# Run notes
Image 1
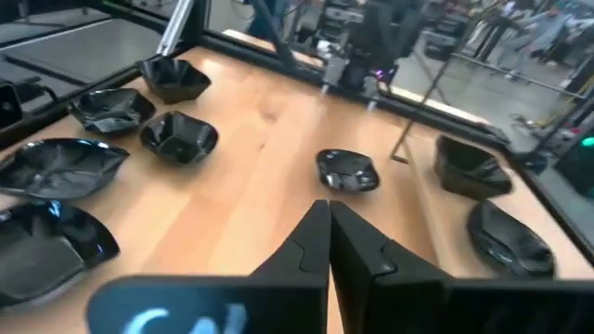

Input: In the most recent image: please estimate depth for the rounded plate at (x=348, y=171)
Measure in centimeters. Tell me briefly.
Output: Somewhere near 41 centimeters.
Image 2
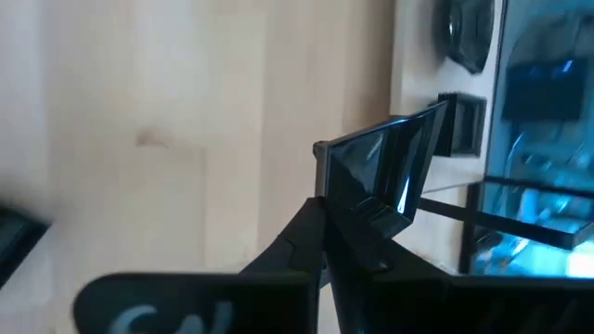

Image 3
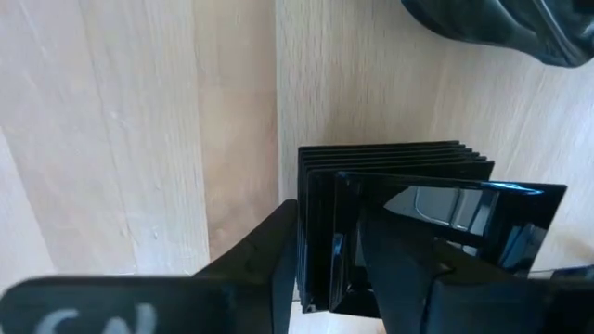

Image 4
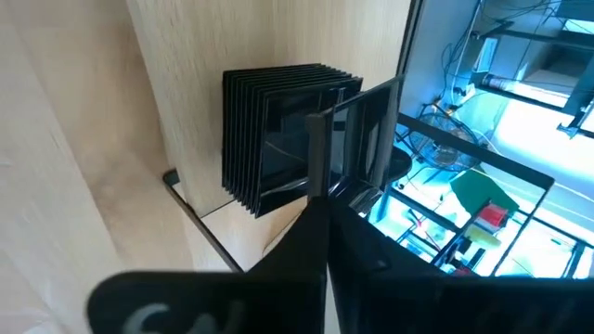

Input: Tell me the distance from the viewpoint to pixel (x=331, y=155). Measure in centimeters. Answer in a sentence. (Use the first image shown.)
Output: I'd estimate 42 centimeters.
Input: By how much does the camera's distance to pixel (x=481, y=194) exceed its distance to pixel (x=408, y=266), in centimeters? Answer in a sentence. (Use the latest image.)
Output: Pixel (x=481, y=194) is farther by 267 centimeters.
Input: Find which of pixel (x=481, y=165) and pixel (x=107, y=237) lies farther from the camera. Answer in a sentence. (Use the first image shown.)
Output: Pixel (x=481, y=165) is further.
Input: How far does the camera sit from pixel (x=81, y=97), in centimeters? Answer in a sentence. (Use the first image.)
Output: The depth is 35 centimeters.
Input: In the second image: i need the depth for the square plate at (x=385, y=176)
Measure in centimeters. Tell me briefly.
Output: Depth: 15 centimeters.
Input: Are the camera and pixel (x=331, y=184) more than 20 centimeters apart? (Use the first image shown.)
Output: yes
